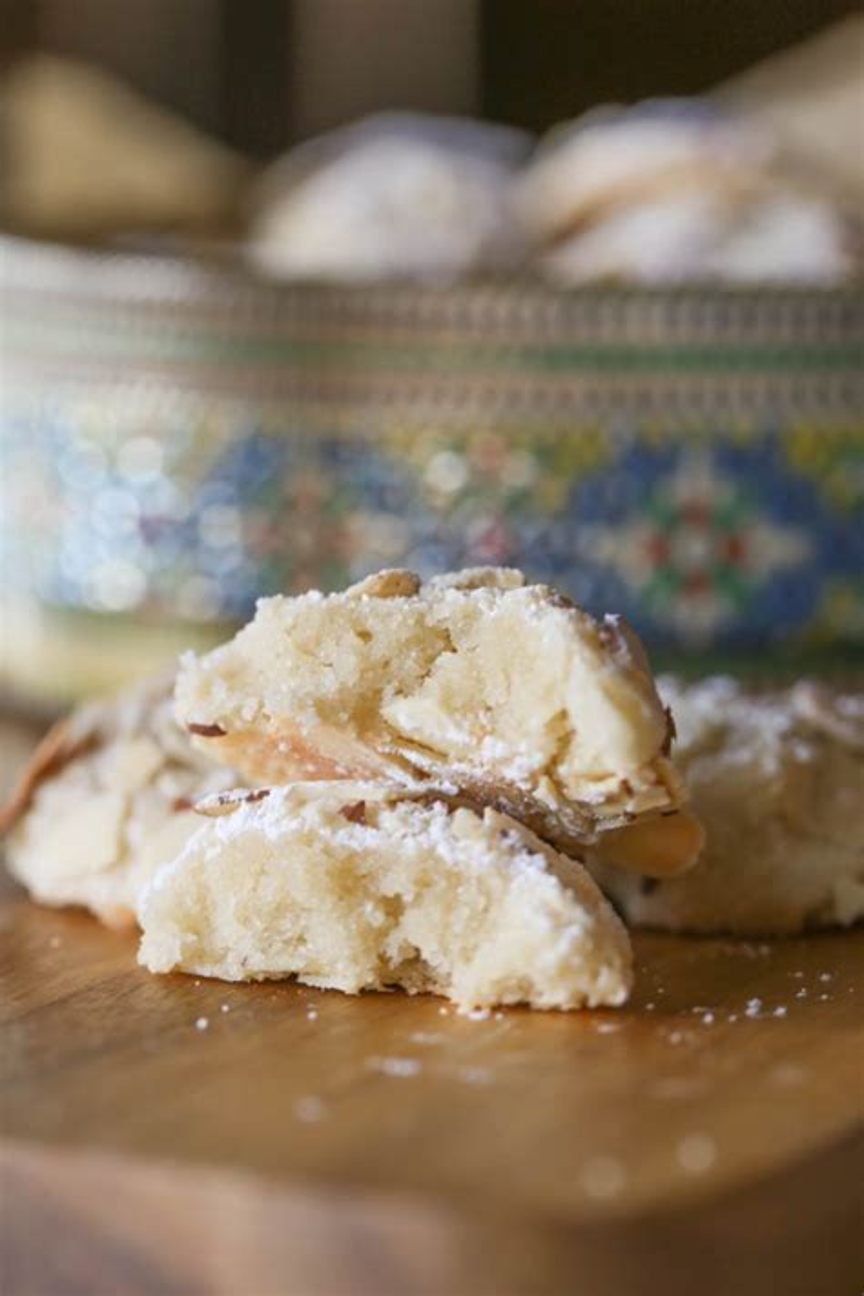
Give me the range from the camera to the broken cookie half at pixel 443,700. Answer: 33.2cm.
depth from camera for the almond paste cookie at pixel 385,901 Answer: 33.4cm.
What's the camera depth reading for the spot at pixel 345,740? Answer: 33.8cm.
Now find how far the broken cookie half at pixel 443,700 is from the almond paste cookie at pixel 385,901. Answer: 2.1cm.
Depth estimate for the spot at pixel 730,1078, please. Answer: 31.1cm.
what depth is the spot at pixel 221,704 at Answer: 34.1cm.
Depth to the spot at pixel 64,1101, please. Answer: 30.5cm.
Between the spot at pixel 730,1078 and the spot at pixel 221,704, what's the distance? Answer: 6.7cm.
